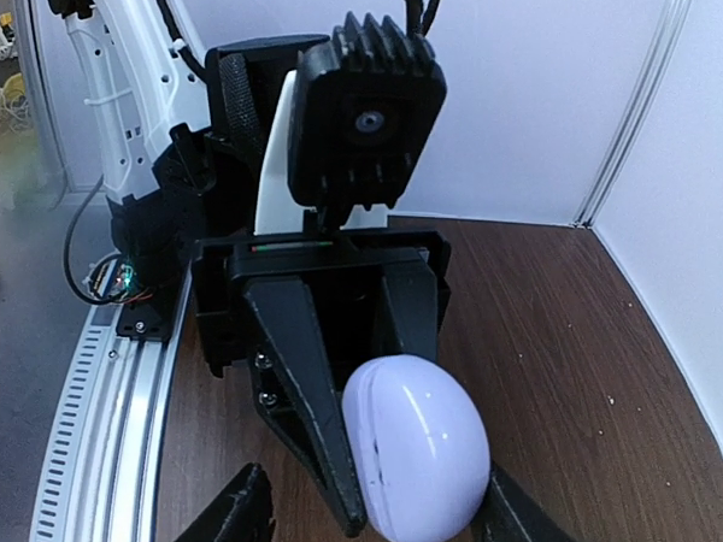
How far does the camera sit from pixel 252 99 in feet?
0.558

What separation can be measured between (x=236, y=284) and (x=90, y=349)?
1.284 ft

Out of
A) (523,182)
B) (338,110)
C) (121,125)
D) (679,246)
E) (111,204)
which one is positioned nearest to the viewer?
(338,110)

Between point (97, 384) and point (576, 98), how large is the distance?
80.9 cm

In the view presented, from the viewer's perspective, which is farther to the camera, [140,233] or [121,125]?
[140,233]

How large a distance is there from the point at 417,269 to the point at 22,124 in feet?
2.971

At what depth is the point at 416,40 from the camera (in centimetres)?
8.6

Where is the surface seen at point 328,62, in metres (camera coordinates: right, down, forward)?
(-0.007, -0.046, 0.082)

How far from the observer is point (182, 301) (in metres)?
0.472

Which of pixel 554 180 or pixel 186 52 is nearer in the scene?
pixel 186 52

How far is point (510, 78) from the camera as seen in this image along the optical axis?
0.562m

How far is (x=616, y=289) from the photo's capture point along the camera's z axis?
60.0 centimetres

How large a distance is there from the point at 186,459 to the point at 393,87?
376 millimetres

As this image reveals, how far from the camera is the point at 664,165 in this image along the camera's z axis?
555 mm

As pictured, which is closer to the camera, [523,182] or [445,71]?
[445,71]

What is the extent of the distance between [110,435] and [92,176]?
463mm

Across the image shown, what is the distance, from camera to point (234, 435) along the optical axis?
0.365 metres

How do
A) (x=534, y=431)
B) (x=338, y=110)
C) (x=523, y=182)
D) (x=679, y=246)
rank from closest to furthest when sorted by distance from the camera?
1. (x=338, y=110)
2. (x=534, y=431)
3. (x=679, y=246)
4. (x=523, y=182)

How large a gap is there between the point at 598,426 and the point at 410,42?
492 millimetres

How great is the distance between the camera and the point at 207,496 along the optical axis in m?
0.316

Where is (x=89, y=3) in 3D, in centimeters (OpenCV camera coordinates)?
(-22.8, -22.3, 23.7)

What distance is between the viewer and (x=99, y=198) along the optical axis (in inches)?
23.19

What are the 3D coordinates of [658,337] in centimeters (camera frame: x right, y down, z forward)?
(47.7, 10.9, 53.1)
